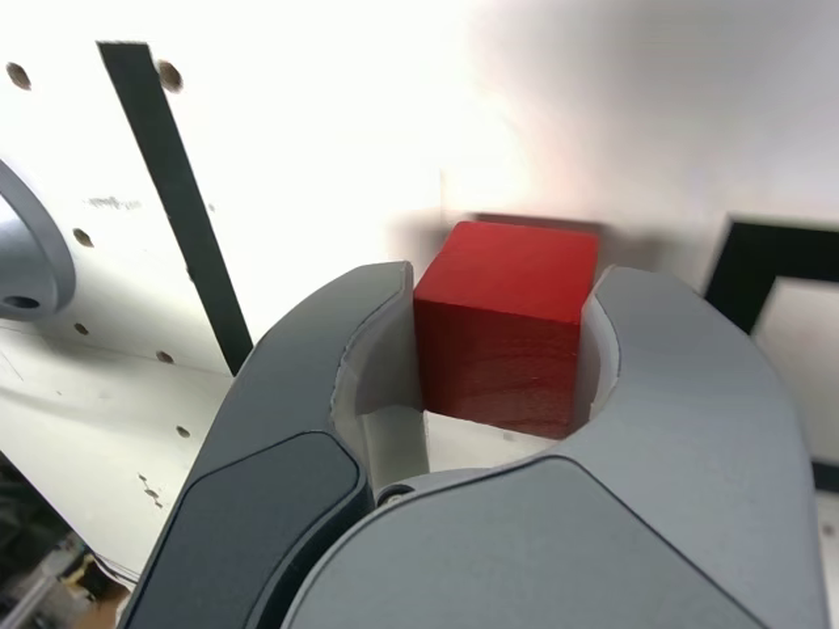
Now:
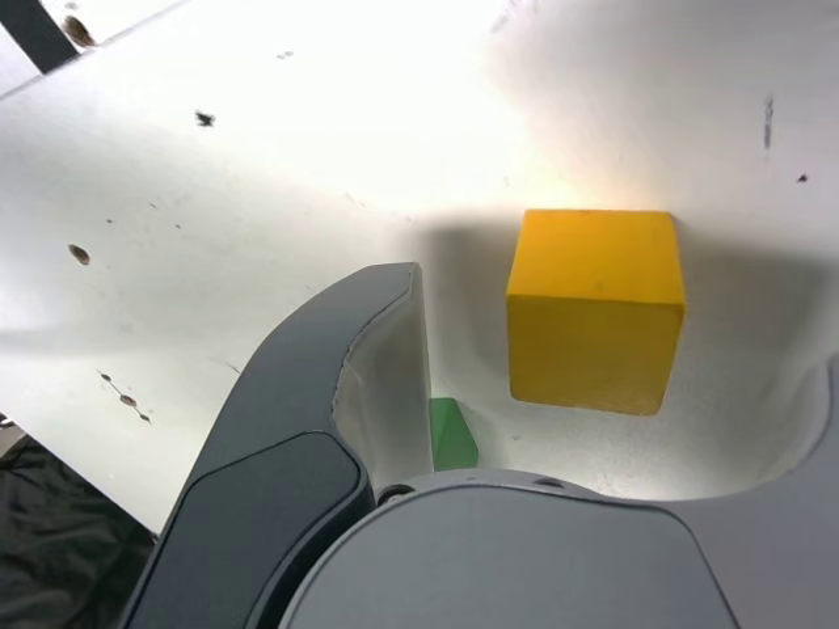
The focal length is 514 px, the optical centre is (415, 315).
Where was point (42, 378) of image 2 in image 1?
[75, 455]
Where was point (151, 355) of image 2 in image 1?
hidden
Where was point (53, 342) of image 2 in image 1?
[108, 447]
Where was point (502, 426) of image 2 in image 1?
hidden
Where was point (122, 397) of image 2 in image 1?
[149, 492]
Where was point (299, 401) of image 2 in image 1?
on the gripper
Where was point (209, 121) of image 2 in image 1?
hidden
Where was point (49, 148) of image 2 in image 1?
[205, 394]
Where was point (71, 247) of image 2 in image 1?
[178, 427]
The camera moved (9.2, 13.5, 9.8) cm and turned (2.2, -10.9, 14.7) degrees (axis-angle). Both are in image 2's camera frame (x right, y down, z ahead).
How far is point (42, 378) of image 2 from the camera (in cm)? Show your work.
Same point in image 1: (75, 455)
Lens distortion: small
With the camera's turn undone = (75, 455) rotated by (-2.2, 10.9, -14.7) degrees = (240, 526)
Disparity in x = 240 - 42 = 198 px
Pixels from centre = 240 - 415 = -175 px
Depth = (focal length × move right - pixels from centre × move ahead) / disparity = (514 × 9.2 - (-175) × 9.8) / 198 = (4728.8 - (-1715)) / 198 = 6443.8 / 198 = 32.5 cm
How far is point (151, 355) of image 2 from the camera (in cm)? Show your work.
Same point in image 1: hidden, so can't triangulate
Estimated depth ≈ 26.6 cm
